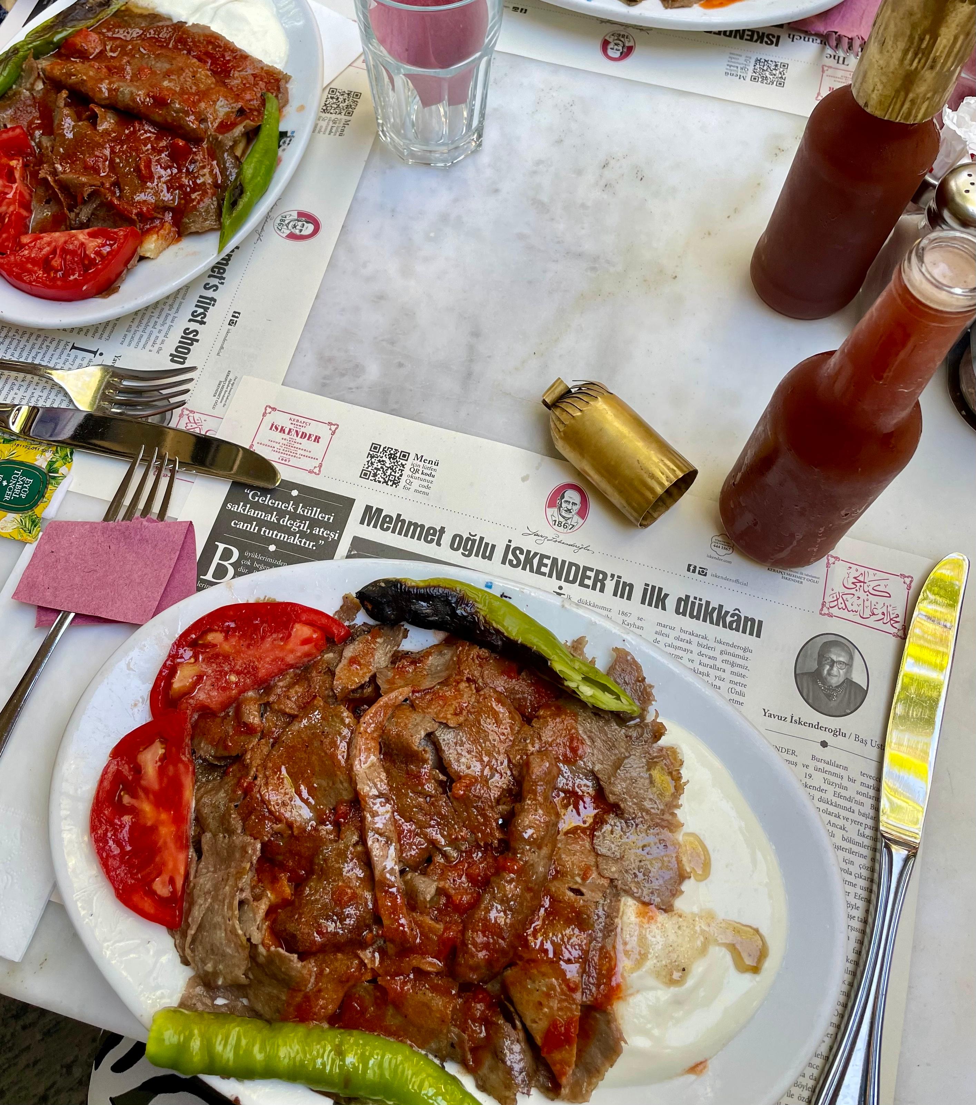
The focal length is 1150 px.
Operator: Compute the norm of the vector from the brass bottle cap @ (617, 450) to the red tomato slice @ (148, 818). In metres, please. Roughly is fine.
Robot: About 0.22 metres.
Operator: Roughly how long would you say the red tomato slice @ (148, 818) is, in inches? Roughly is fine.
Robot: About 3 inches.
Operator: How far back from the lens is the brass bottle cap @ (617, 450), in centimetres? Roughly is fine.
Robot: About 45 centimetres.
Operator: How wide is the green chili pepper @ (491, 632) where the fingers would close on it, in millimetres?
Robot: About 18 millimetres.
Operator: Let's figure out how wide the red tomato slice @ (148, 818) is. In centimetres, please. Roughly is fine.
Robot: About 3 centimetres.
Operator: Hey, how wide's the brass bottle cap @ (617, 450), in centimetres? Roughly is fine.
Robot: About 3 centimetres.
